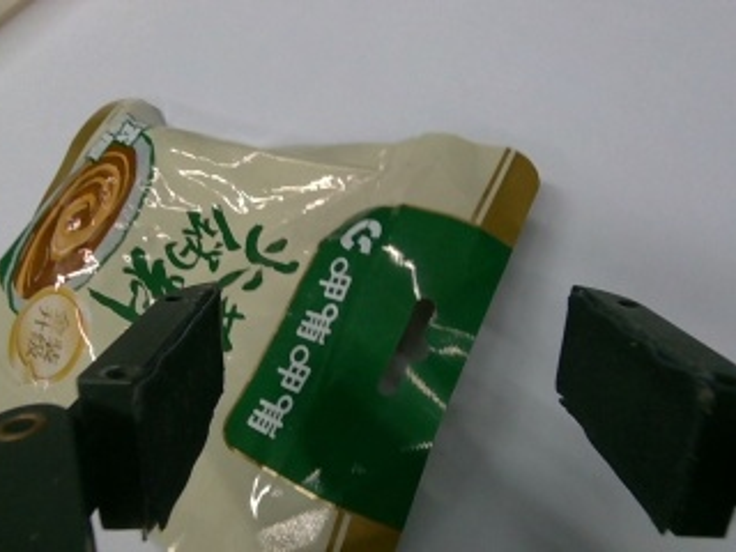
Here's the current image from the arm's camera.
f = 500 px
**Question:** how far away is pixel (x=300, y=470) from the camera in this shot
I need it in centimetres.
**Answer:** 11.1 cm

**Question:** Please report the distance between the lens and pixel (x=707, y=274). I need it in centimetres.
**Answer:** 13.3 cm

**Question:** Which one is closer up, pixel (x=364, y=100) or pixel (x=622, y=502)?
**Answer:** pixel (x=622, y=502)

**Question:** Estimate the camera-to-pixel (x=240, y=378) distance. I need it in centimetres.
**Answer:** 12.7 cm

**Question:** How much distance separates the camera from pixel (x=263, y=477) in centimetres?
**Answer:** 11.3 cm

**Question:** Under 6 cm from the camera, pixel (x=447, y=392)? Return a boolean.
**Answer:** false

